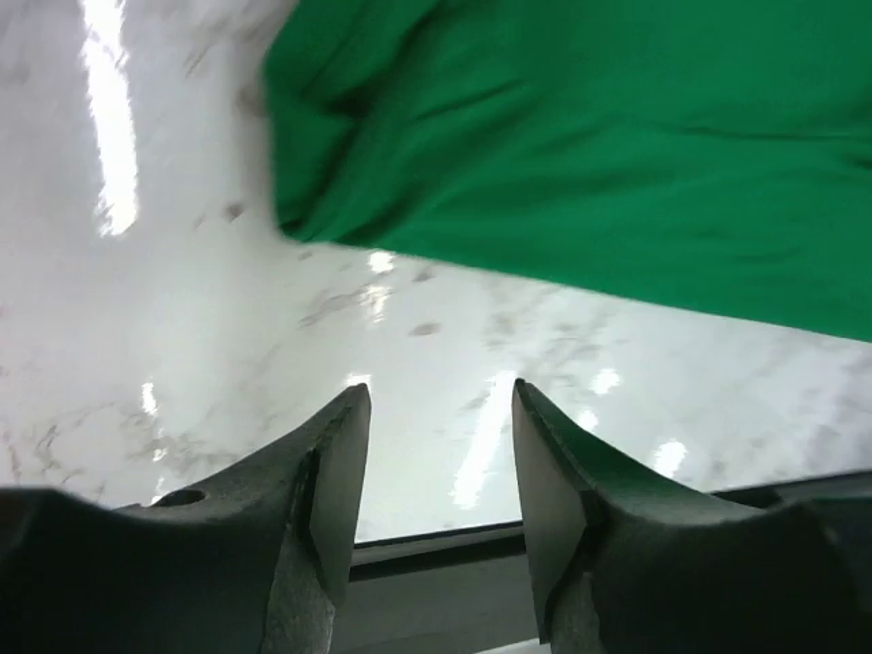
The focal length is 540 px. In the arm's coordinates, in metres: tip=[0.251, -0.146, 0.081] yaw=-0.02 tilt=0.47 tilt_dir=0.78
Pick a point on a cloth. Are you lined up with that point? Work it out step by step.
Cloth: at (668, 150)
Spot straight below the gripper: (380, 291)
Error right in the picture ≈ 0.111 m
Error up in the picture ≈ 0.045 m
Picture right, in the arm's axes = (cos(yaw), sin(yaw)) = (cos(-0.02), sin(-0.02)) = (1.000, -0.020)
Picture up, in the arm's axes = (-sin(yaw), cos(yaw)) = (0.020, 1.000)
Move = error right * picture right + error up * picture up = 0.111 * (1.000, -0.020) + 0.045 * (0.020, 1.000) = (0.112, 0.043) m
Goal = tip + move = (0.251, -0.146) + (0.112, 0.043) = (0.363, -0.103) m
Distance to move = sqrt(0.112^2 + 0.043^2) = 0.120 m
Lined up (within 0.02 m)? 0.120 >= 0.02, so no
